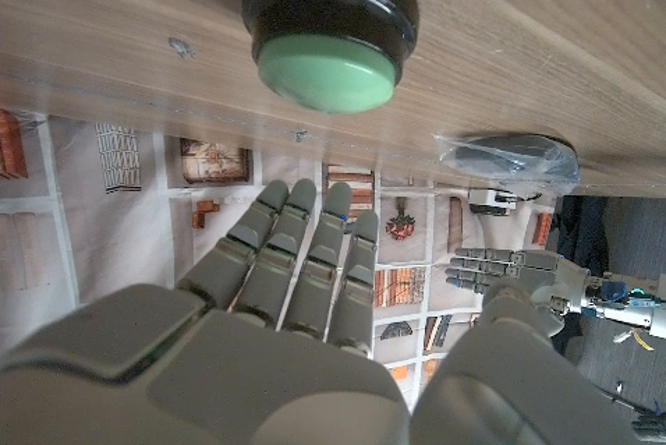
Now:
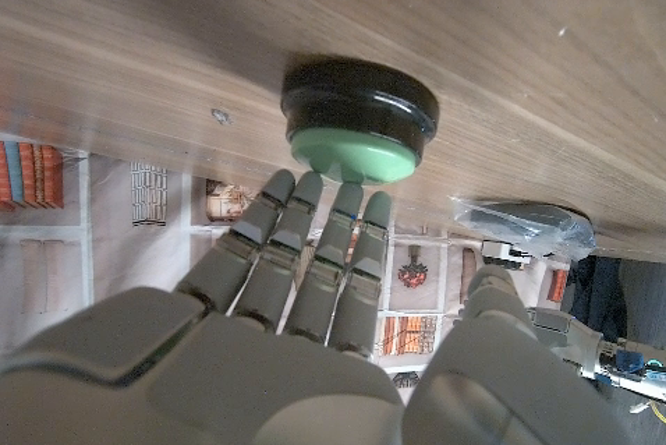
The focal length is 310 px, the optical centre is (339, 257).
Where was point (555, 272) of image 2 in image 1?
[539, 216]
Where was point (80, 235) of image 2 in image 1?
[50, 205]
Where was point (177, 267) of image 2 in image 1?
[159, 234]
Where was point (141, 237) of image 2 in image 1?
[117, 205]
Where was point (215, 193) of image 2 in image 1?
[190, 152]
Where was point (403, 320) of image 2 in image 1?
[392, 272]
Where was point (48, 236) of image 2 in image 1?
[16, 209]
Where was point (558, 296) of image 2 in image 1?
[542, 239]
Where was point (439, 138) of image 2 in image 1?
[419, 55]
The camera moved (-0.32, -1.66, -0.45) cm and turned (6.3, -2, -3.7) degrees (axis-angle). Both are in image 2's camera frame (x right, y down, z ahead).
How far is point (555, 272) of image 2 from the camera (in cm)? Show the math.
Same point in image 1: (539, 216)
Lens distortion: small
With the camera's turn undone = (539, 216) rotated by (-6.3, 2, 3.7) degrees = (555, 263)
Disparity in y = 263 - 272 = -9 px, too small to triangulate
Depth ≈ 113.9 cm
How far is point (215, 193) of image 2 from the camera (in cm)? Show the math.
Same point in image 1: (190, 152)
Lens distortion: small, but non-square pixels can throw off triangulation
Depth ≈ 68.2 cm
